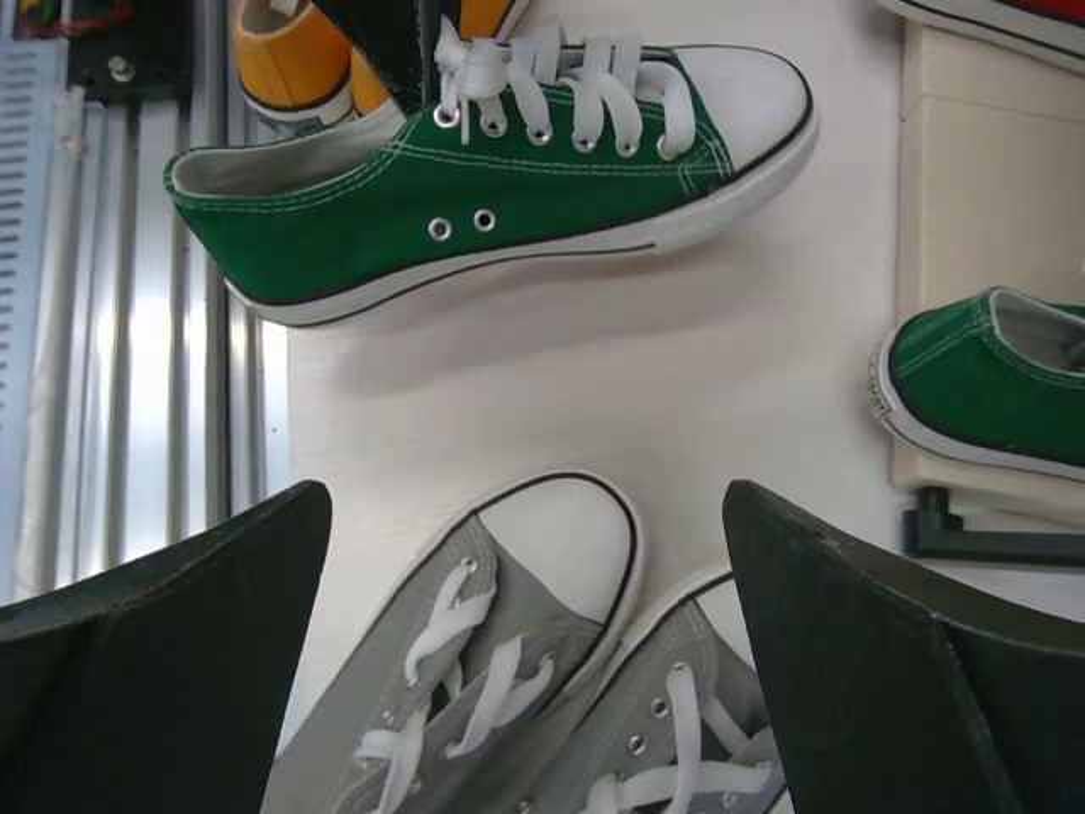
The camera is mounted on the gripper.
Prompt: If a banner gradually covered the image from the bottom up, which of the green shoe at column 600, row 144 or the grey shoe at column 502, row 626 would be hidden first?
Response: the grey shoe

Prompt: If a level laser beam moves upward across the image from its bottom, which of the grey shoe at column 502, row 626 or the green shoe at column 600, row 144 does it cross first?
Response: the grey shoe

